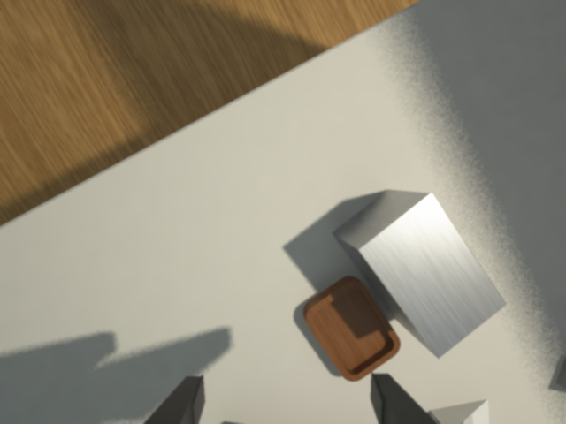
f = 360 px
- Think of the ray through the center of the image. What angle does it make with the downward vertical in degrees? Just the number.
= 9
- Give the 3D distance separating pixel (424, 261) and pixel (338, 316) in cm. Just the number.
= 9.1
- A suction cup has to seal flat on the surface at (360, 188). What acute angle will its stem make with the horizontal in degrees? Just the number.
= 90
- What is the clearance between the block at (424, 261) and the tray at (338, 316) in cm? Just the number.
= 0.4
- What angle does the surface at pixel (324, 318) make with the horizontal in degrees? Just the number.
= 0
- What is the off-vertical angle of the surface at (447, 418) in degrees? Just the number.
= 0
